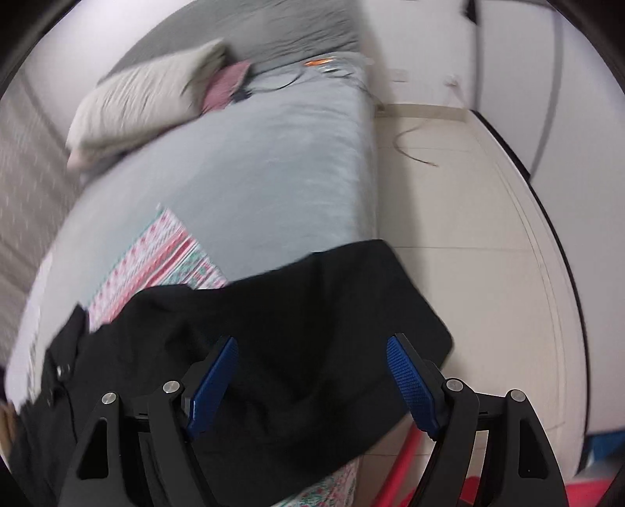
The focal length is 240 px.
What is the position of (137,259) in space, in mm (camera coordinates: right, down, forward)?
(-305, -22, 337)

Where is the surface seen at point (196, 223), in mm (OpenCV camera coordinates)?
(-180, -76, 337)

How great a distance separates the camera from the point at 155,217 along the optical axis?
39.2 centimetres

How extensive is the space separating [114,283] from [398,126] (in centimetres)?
132.8

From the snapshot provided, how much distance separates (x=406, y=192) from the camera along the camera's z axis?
779 mm

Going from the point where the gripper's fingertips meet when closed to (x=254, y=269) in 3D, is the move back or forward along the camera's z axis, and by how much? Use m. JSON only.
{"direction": "forward", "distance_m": 0.134}

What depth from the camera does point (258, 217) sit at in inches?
12.07

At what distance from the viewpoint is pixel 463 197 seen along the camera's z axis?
2.347ft

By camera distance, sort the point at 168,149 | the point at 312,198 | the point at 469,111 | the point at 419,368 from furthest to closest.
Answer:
the point at 469,111 > the point at 168,149 > the point at 312,198 > the point at 419,368

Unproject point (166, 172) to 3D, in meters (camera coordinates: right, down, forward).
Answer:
(-0.377, -0.258, 0.497)

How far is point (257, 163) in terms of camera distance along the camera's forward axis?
1.260 feet

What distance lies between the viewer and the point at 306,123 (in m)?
0.423

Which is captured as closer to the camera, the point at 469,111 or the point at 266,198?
the point at 266,198

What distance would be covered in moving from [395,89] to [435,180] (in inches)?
24.46

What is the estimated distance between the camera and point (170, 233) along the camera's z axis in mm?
345

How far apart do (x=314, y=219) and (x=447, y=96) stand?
1255 mm

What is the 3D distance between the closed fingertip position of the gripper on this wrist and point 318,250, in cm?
14.2

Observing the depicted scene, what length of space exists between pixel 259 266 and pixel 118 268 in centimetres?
31.8

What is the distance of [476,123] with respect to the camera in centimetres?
82.9

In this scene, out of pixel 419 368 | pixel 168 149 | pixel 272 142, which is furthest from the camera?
pixel 168 149

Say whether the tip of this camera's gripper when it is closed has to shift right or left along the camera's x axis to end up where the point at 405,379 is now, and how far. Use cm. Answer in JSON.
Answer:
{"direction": "right", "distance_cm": 3.7}

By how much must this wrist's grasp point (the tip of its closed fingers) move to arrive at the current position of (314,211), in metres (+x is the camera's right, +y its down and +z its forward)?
(0.001, -0.112, 0.161)

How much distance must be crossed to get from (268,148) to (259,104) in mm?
337

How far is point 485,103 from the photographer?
28.95 inches

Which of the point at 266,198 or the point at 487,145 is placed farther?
the point at 487,145

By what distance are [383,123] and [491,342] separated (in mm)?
1155

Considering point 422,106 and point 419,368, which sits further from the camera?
point 422,106
